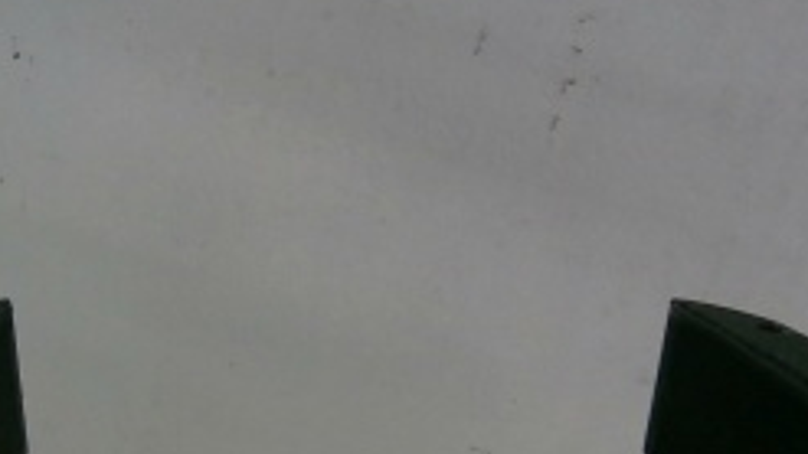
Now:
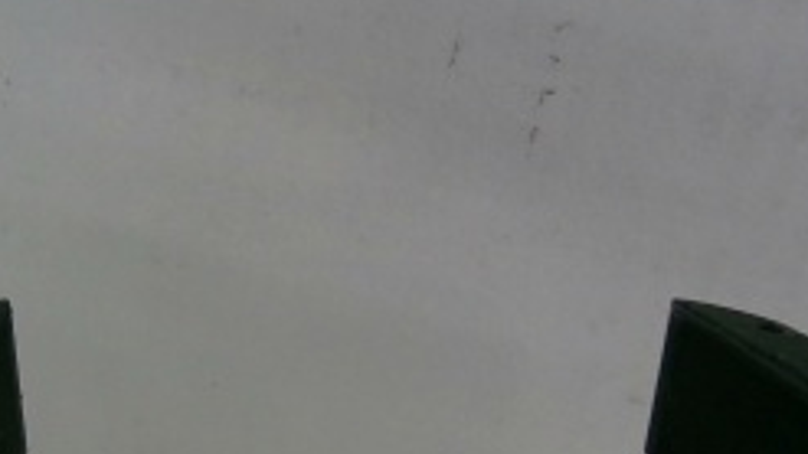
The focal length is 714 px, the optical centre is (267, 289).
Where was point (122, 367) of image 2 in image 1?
[138, 346]
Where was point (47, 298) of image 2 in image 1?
[64, 277]
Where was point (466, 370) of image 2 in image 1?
[482, 352]
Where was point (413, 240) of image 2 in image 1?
[434, 223]
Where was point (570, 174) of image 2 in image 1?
[589, 162]
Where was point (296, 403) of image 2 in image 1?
[312, 383]
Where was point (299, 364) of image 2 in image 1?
[317, 344]
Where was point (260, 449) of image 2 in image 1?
[275, 429]
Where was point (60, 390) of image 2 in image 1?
[73, 369]
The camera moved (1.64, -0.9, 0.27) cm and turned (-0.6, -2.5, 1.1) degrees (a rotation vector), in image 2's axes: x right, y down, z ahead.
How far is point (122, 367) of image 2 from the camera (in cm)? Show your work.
Same point in image 1: (138, 346)
Lens distortion: small
Without the rotation = (138, 346) rotated by (0.6, 2.5, -1.1) degrees = (171, 340)
Parallax in x = 171 - 122 = 49 px
Pixels from centre = 171 - 267 = -96 px
Depth = (focal length · move right - pixels from centre · move ahead) / parallax = (714 · 1.64 - (-96) · 0.27) / 49 = (1170.96 - (-25.92)) / 49 = 1196.88 / 49 = 24.4 cm
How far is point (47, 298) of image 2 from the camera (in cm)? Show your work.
Same point in image 1: (64, 277)
Lens distortion: small
Without the rotation = (64, 277) rotated by (0.6, 2.5, -1.1) degrees = (97, 273)
Parallax in x = 97 - 47 = 50 px
Pixels from centre = 97 - 267 = -170 px
Depth = (focal length · move right - pixels from centre · move ahead) / parallax = (714 · 1.64 - (-170) · 0.27) / 50 = (1170.96 - (-45.9)) / 50 = 1216.86 / 50 = 24.3 cm
